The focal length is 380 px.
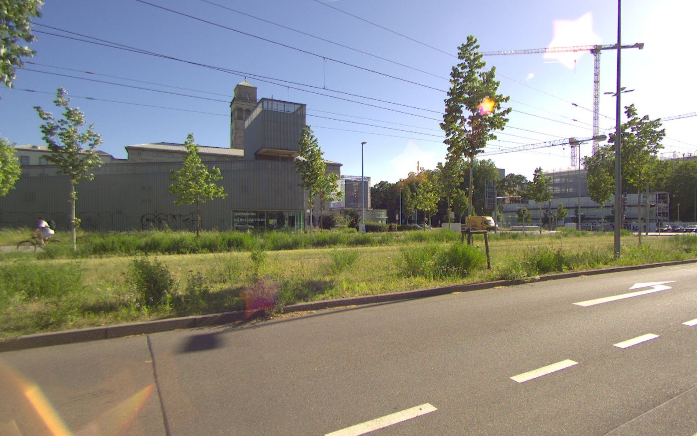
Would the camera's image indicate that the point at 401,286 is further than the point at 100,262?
No

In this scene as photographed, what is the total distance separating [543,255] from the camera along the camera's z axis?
996cm

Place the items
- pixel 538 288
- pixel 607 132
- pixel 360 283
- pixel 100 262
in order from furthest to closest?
pixel 607 132, pixel 100 262, pixel 538 288, pixel 360 283

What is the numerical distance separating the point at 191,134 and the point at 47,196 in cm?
1249

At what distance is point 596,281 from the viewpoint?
8509 mm

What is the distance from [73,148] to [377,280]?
1405 centimetres

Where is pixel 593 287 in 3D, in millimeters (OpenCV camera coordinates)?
(5187, 1416, 7884)

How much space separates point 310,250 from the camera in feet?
45.2

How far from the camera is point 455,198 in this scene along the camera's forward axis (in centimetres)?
5745

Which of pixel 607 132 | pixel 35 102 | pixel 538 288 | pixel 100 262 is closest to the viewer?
pixel 538 288

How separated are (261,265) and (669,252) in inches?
562

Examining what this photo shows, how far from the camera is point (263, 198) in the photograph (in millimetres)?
38162

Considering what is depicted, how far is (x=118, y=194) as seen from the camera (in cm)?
3262

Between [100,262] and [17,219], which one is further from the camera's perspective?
[17,219]

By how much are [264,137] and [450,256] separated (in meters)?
32.0

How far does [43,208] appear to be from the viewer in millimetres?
30397

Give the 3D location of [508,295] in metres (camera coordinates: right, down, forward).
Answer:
(3.01, 1.40, 7.05)

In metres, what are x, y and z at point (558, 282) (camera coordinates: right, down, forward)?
(4.66, 1.38, 8.27)

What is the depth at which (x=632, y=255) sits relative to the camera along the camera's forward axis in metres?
12.5

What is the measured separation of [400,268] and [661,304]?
5.07 metres

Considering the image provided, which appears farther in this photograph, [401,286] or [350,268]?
[350,268]

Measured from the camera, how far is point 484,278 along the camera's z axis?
26.2ft

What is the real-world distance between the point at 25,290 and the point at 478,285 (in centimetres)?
822
